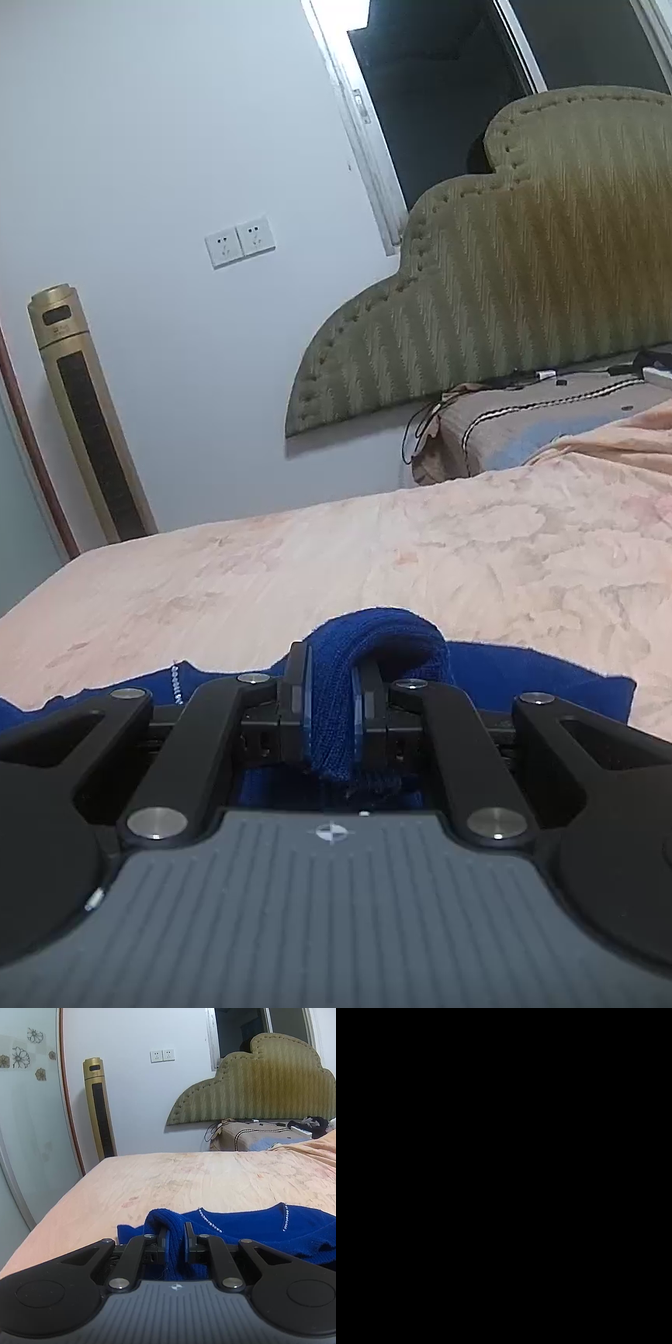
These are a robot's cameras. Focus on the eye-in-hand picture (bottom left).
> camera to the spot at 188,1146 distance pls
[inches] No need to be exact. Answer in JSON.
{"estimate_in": 58}
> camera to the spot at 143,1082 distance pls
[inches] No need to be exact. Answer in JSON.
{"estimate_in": 50}
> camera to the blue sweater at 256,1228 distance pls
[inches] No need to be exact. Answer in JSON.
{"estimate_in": 13}
